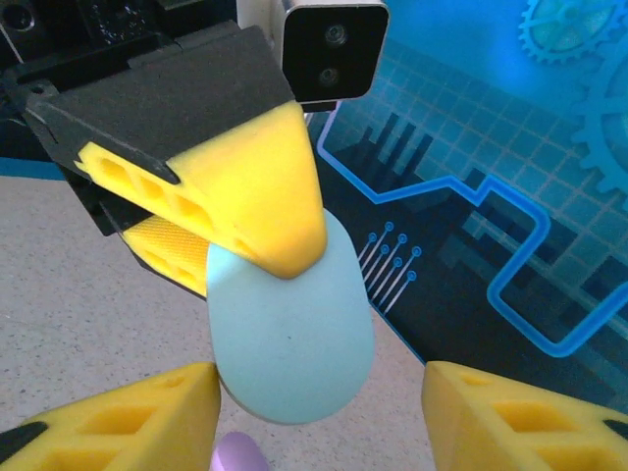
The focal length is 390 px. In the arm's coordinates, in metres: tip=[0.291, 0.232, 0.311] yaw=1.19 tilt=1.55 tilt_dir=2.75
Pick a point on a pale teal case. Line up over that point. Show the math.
Pale teal case: at (289, 333)
Spot straight below the gripper: (321, 382)
Error right in the picture: about -0.012 m
Error up in the picture: about 0.002 m
Picture right, in the arm's axes = (cos(yaw), sin(yaw)) = (cos(1.19), sin(1.19)) = (0.372, 0.928)
Picture up, in the arm's axes = (-sin(yaw), cos(yaw)) = (-0.928, 0.372)
Move = error right * picture right + error up * picture up = -0.012 * (0.372, 0.928) + 0.002 * (-0.928, 0.372) = (-0.006, -0.010) m
Target = tip + move = (0.291, 0.232) + (-0.006, -0.010) = (0.285, 0.222) m
Distance to move = sqrt((-0.006)^2 + (-0.010)^2) = 0.012 m
Lined up before moving (within 0.02 m)? 0.012 < 0.02, so yes
